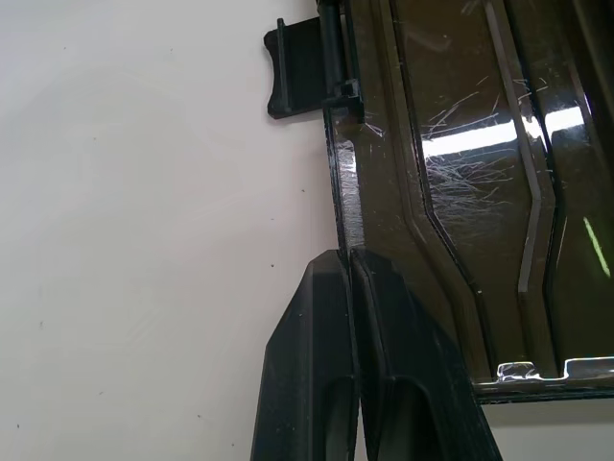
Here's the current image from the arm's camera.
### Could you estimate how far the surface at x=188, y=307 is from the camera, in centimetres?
The depth is 11.7 centimetres.

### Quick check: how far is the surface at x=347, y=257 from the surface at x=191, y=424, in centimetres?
Roughly 6.5 centimetres.

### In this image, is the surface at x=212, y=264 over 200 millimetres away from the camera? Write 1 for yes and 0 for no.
0

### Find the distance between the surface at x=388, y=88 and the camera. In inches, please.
Estimated at 4.4 inches.

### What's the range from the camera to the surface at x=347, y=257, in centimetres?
Somewhere near 9.3 centimetres.

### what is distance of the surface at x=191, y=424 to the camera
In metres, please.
0.106 metres from the camera.

